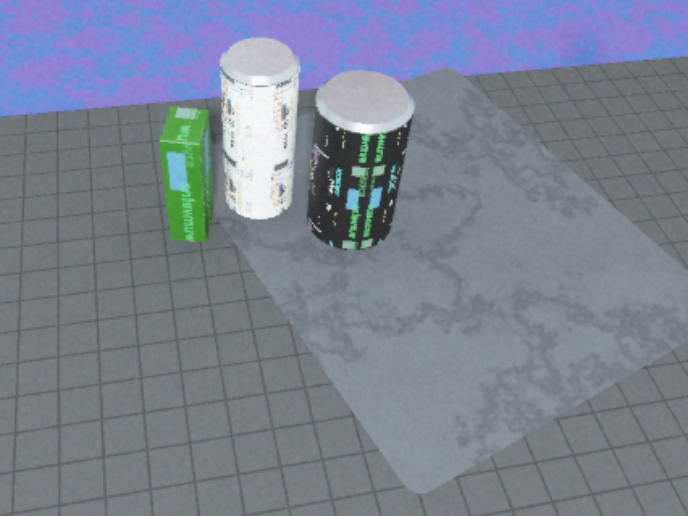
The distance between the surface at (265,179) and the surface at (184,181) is 2.4 inches.
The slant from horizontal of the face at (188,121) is 0°.
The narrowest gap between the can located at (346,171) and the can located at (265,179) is 0.6 inches.
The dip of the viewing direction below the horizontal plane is 49°.
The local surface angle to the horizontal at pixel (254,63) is 0°.
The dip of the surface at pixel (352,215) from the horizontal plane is 90°.
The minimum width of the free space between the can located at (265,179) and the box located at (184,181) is 0.4 inches.
